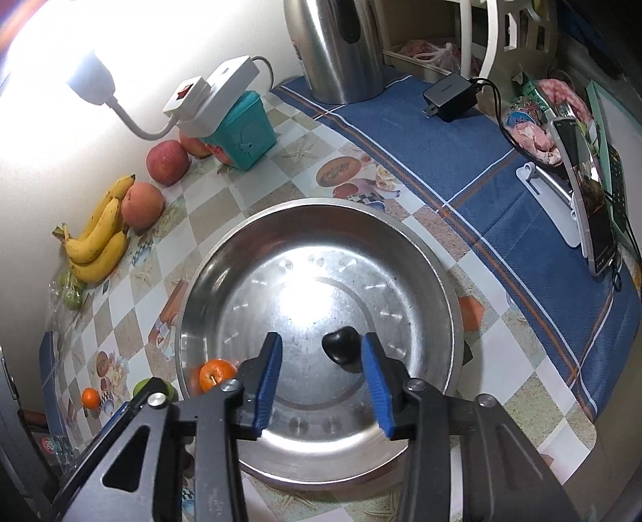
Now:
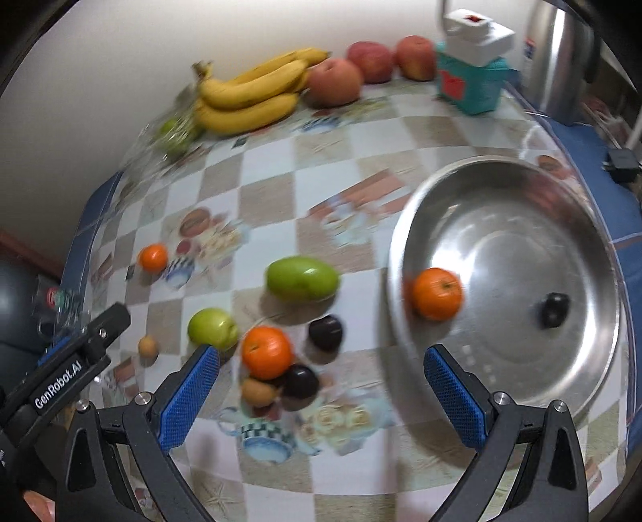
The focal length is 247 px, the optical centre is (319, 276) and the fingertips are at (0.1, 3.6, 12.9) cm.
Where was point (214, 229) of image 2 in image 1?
[112, 366]
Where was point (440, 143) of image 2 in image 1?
[216, 226]
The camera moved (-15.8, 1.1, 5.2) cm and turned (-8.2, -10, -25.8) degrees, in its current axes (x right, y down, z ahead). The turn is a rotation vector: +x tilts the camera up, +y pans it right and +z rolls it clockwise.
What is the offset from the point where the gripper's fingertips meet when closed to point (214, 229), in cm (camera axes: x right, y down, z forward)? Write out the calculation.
Same point in image 1: (112, 366)
Lens distortion: too large to triangulate
Depth ≈ 24.9 cm
Right of the camera ≈ -11.5 cm
Down from the camera ≈ -5.2 cm
From the fingertips = (right, down, depth) − fingertips = (-11.5, -5.2, 24.9) − (0.1, 3.6, 12.9) = (-11.6, -8.8, 12.0) cm
Between the fingers? no
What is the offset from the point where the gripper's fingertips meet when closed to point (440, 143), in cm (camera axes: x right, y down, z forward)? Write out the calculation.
Same point in image 1: (216, 226)
Lens distortion: too large to triangulate
Depth ≈ 21.0 cm
Right of the camera ≈ 12.8 cm
Down from the camera ≈ -14.0 cm
From the fingertips = (right, down, depth) − fingertips = (12.8, -14.0, 21.0) − (0.1, 3.6, 12.9) = (12.7, -17.6, 8.1) cm
Between the fingers? no
